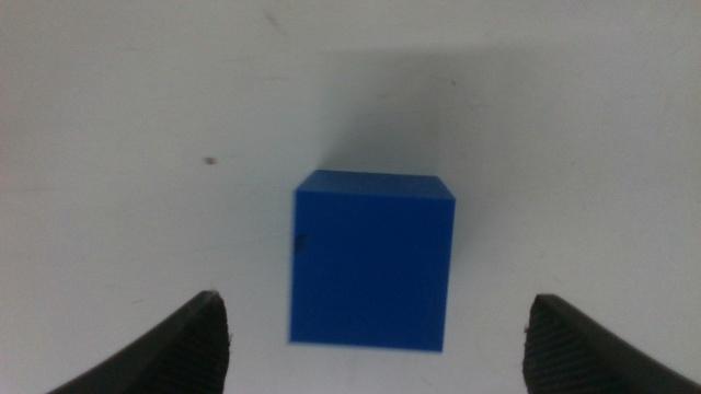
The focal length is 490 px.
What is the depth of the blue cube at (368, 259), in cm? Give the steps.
Physical size ≈ 4.9 cm
Endpoints: (293, 254), (449, 265)
Size in pixels = √((449 − 293)² + (265 − 254)²) = 156 px
Distance = focal length × physical size / size in pixels = 490 × 4.9 / 156 = 15.4 cm
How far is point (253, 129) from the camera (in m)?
0.20
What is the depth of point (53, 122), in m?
0.21
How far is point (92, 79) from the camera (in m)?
0.20
